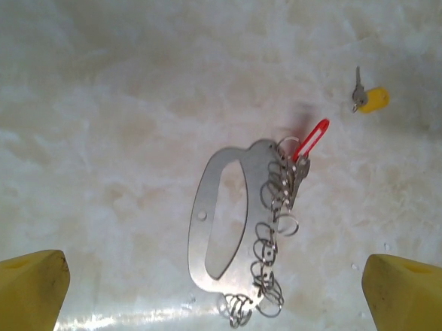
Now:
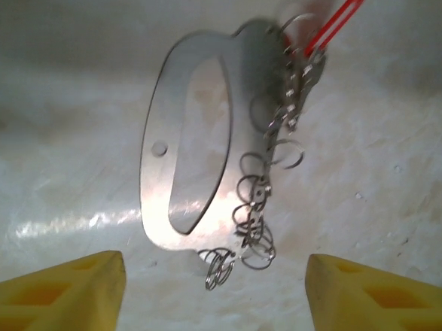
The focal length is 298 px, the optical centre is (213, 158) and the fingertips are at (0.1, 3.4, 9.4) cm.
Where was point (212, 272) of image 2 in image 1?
[234, 313]
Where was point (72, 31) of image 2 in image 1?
[161, 148]
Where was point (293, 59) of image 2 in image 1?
[286, 163]
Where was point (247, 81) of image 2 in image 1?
[257, 175]
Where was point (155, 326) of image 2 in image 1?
out of view
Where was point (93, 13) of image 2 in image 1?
[172, 139]
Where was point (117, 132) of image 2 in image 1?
[178, 203]
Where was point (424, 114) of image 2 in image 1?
[400, 203]
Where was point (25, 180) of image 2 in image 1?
[126, 227]
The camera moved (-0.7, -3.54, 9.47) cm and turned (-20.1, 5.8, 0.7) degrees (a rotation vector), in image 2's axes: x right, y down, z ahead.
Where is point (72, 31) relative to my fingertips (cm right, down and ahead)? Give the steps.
Same point in image 1: (161, 148)
Lens distortion: small
With the camera's turn undone = (161, 148) rotated by (20.1, -5.8, -0.7) degrees = (123, 37)
Shift in x = 123 - 72 = 51 px
Pixels from centre = 123 - 213 = -90 px
Depth = (focal length · move right - pixels from centre · move ahead) / shift = (298 · (-0.7) - (-90) · 9.47) / 51 = (-208.6 - (-852.3)) / 51 = 643.7 / 51 = 12.6 cm
Right of the camera = (x - centre x) · depth / focal length = (72 - 213) · 12.6 / 298 = -6.0 cm
Down from the camera = (y - centre y) · depth / focal length = (31 - 158) · 12.6 / 298 = -5.4 cm
From the fingertips = (right, down, depth) - fingertips = (-6.0, -5.4, 12.6) - (0.1, 3.4, 9.4) = (-6.1, -8.8, 3.2) cm
Between the fingers? no
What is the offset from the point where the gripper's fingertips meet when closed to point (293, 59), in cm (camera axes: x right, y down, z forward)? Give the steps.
Same point in image 1: (286, 163)
Lens distortion: small
With the camera's turn undone = (286, 163) rotated by (20.1, -5.8, -0.7) degrees = (257, 55)
Shift in x = 257 - 293 = -36 px
Pixels from centre = 257 - 213 = 44 px
Depth = (focal length · move right - pixels from centre · move ahead) / shift = (298 · (-0.7) - 44 · 9.47) / (-36) = (-208.6 - 416.68) / (-36) = -625.28 / (-36) = 17.4 cm
Right of the camera = (x - centre x) · depth / focal length = (293 - 213) · 17.4 / 298 = 4.7 cm
Down from the camera = (y - centre y) · depth / focal length = (59 - 158) · 17.4 / 298 = -5.8 cm
From the fingertips = (right, down, depth) - fingertips = (4.7, -5.8, 17.4) - (0.1, 3.4, 9.4) = (4.6, -9.2, 8.0) cm
Between the fingers? no
